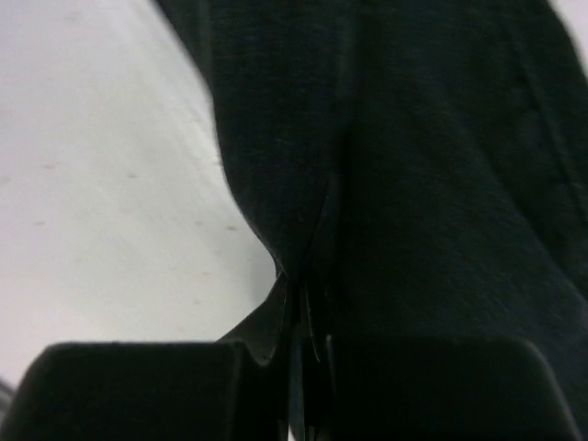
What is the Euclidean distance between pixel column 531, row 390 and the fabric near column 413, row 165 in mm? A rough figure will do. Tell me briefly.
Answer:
Straight line: 122 mm.
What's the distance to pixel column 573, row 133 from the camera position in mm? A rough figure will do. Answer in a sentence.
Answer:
It's about 139 mm away.
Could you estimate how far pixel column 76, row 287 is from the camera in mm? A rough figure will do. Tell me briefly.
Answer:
Maybe 188 mm.
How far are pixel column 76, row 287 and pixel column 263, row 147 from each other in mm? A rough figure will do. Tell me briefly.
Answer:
130 mm
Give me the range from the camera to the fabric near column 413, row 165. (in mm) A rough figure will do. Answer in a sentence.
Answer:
The depth is 145 mm.
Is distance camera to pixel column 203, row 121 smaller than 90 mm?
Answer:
No
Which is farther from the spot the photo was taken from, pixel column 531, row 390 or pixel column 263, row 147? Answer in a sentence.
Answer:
I'd go with pixel column 263, row 147.
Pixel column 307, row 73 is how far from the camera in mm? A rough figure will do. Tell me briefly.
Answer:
Depth: 128 mm.
